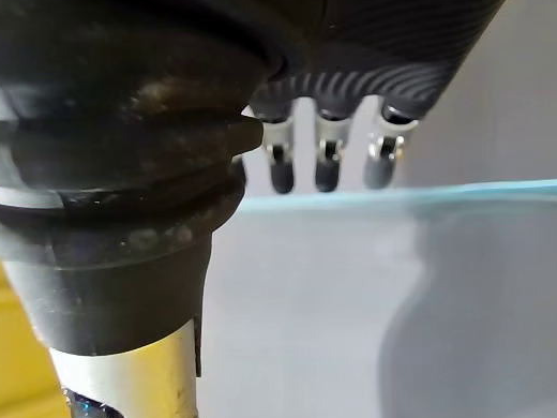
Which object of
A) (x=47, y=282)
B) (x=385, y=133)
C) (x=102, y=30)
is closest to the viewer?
(x=102, y=30)

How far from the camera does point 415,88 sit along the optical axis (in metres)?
0.099

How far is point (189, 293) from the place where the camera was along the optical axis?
0.079m

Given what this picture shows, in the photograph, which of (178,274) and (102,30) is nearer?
(102,30)

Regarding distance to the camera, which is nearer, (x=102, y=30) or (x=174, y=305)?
(x=102, y=30)

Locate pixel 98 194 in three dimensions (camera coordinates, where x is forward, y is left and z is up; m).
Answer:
(0.057, 0.031, 0.002)

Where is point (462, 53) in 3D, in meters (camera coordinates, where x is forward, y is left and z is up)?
(0.084, -0.047, 0.040)

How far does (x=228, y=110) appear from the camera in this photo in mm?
67

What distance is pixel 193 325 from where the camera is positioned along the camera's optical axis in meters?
0.086

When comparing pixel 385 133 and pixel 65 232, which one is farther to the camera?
pixel 385 133

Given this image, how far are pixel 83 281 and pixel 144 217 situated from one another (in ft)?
0.064

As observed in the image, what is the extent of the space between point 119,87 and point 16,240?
3.3 cm

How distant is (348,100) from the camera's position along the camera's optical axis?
4.37 inches

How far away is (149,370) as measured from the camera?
8.1 centimetres

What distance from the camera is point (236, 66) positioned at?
0.062 m

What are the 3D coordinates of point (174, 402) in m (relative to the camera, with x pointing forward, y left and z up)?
(0.090, 0.029, -0.054)

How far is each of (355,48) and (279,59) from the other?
24 millimetres

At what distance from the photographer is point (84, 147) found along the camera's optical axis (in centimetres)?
5.0

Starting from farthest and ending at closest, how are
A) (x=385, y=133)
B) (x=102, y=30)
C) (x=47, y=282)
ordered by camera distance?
(x=385, y=133), (x=47, y=282), (x=102, y=30)

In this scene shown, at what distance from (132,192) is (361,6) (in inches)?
2.29

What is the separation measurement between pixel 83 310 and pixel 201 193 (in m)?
0.036

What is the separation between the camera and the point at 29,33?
41 mm

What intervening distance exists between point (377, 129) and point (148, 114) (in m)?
0.115
